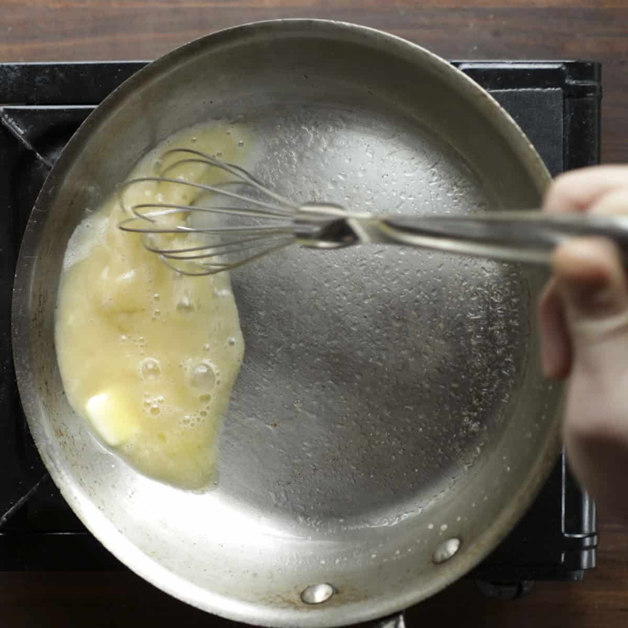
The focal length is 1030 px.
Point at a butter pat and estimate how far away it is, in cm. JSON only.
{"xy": [111, 418], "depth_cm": 47.5}
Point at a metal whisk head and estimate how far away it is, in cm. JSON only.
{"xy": [211, 222], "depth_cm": 48.3}
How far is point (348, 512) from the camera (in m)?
0.480
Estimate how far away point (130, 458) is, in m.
0.479
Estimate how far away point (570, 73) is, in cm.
46.2
